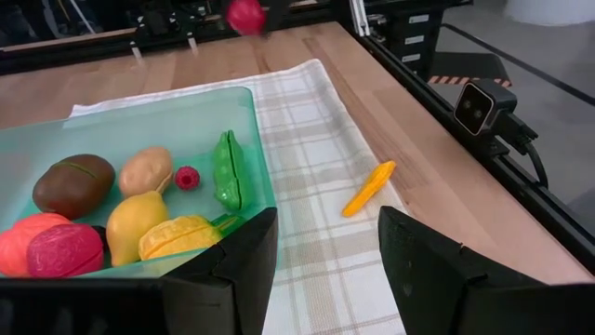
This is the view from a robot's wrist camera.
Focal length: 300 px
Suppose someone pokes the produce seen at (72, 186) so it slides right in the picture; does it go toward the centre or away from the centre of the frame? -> Toward the centre
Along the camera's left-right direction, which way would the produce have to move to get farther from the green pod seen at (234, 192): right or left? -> Left
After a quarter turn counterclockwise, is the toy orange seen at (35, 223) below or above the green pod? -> Below
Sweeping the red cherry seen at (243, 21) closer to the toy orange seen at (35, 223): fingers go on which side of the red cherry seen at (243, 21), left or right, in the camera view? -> Right
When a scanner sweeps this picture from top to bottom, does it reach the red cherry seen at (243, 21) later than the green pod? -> No
